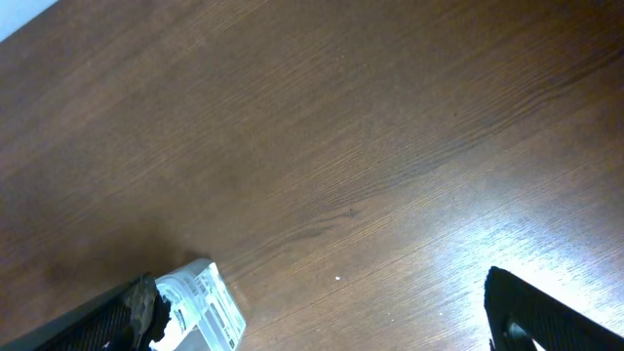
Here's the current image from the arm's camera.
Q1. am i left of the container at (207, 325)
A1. no

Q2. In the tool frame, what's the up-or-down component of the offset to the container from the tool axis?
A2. down by 20.0 centimetres

